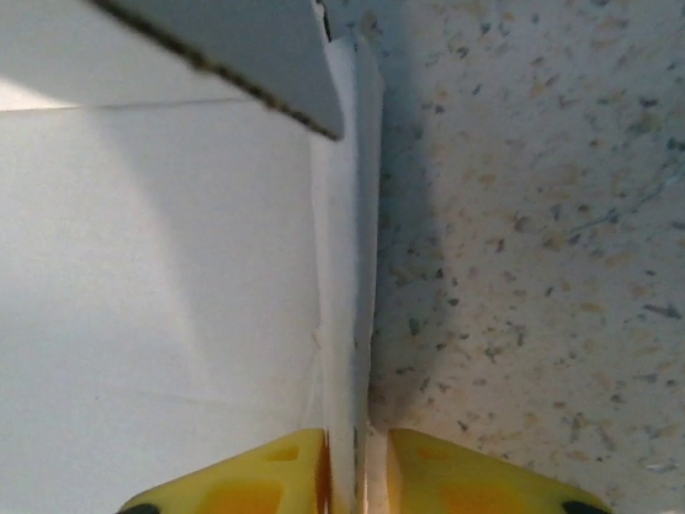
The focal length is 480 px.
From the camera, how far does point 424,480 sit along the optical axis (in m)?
0.068

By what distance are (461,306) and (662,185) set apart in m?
0.038

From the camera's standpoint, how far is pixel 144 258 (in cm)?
11.6

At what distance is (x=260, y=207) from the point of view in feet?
0.346

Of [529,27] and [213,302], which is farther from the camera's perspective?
[213,302]

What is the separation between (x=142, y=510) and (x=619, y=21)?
102 millimetres

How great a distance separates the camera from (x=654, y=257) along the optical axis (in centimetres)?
7.8

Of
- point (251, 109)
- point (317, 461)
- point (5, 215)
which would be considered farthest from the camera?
point (5, 215)

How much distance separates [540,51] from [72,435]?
5.55 inches

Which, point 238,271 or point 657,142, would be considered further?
point 238,271

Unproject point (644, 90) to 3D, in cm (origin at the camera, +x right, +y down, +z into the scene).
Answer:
(4.9, -2.7, 7.7)

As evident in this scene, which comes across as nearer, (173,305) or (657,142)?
(657,142)

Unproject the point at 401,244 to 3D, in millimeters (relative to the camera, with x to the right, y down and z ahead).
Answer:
(11, -2, 92)

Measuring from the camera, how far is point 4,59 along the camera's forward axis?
12.2cm

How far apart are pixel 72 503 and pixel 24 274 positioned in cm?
6.3

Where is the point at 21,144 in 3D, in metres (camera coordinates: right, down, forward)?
(-0.081, -0.028, 0.124)

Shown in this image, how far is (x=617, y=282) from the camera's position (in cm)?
8.0

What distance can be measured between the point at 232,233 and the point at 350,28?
0.160ft

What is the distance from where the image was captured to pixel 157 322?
0.116m

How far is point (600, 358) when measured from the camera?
82 mm

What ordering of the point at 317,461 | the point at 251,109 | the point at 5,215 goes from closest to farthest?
the point at 317,461, the point at 251,109, the point at 5,215

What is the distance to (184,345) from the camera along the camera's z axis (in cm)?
11.5

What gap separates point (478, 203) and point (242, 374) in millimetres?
65
